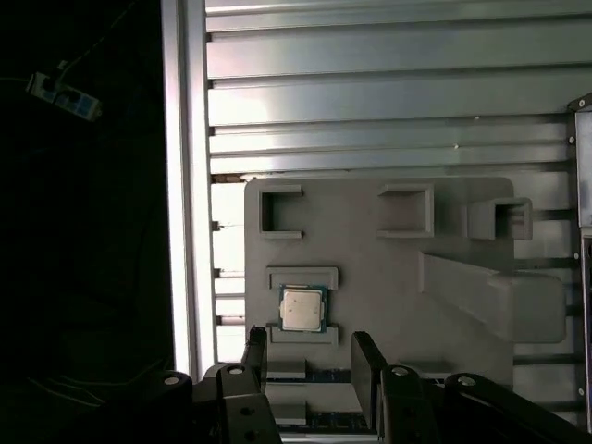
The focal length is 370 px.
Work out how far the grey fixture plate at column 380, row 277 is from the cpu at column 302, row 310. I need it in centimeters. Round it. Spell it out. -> seven centimetres
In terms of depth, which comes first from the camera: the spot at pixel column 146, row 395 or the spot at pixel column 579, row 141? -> the spot at pixel column 146, row 395
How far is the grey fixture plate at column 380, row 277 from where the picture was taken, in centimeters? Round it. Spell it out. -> thirty centimetres
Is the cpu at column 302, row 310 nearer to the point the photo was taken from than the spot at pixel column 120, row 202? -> yes
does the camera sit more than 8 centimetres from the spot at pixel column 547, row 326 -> yes
